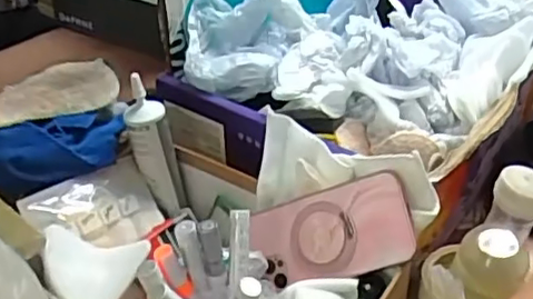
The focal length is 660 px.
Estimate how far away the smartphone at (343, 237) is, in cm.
53.7
